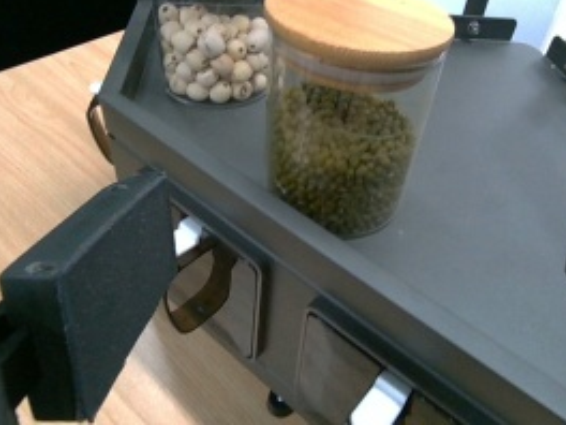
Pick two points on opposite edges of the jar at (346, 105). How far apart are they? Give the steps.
Physical size ≈ 5.8 cm
Endpoints: (271, 81), (420, 129)
Size in pixels = √((420 - 271)² + (129 - 81)²) = 157 px
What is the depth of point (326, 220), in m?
0.187
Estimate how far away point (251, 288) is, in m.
0.201
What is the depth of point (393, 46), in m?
0.142
